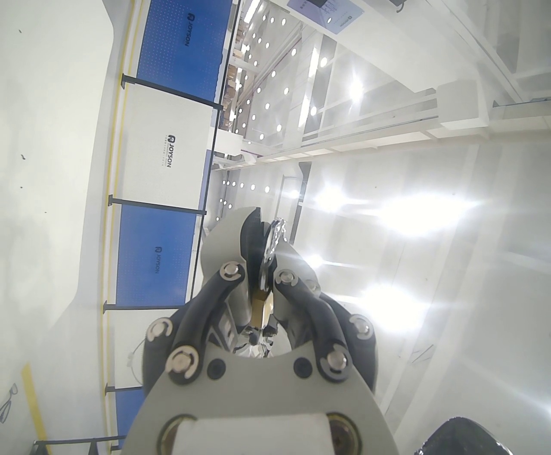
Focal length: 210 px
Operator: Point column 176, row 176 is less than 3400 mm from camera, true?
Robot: yep
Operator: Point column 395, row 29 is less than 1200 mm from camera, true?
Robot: nope
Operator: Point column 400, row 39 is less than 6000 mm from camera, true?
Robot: yep
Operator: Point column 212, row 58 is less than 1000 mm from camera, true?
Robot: nope
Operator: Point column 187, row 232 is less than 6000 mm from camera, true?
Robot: yep
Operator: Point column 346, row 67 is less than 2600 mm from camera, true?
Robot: nope
